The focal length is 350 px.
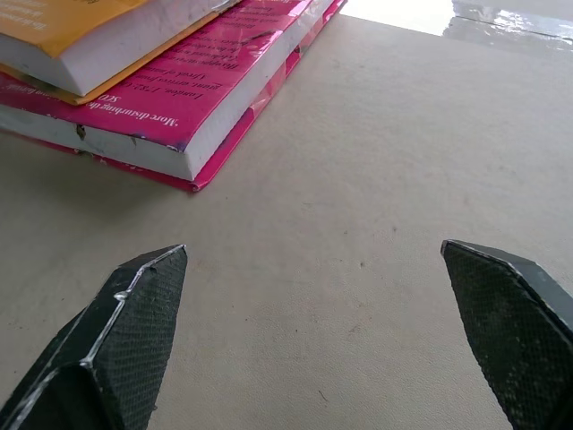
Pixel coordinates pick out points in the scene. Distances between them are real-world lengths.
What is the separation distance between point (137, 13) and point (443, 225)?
176 mm

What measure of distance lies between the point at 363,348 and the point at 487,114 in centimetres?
16.3

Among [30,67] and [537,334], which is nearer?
[537,334]

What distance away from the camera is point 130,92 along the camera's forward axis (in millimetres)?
168

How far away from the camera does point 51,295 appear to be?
13.1 centimetres

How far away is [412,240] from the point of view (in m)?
0.150

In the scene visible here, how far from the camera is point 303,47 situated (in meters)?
0.240

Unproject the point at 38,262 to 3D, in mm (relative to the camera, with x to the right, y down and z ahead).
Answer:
(-98, 18, 139)

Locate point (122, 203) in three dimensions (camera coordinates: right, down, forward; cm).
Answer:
(-7.5, -0.6, 16.4)

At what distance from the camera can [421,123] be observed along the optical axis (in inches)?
7.84

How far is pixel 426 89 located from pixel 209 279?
6.96 inches

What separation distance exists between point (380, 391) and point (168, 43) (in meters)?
0.194

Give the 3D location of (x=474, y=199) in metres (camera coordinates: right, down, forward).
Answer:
(0.089, -0.008, 0.165)

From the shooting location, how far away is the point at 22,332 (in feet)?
0.398

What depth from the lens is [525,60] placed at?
24.4 centimetres

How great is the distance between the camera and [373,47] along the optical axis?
253 mm

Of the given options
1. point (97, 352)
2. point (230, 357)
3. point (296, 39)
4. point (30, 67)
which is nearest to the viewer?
point (97, 352)

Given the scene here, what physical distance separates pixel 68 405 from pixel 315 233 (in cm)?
11.1

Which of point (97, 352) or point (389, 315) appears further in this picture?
point (389, 315)

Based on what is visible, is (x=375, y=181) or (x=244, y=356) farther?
(x=375, y=181)

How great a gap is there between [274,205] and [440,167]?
8.7 centimetres

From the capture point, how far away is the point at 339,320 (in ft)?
0.419

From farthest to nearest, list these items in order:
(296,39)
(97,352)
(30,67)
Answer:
(296,39) > (30,67) > (97,352)
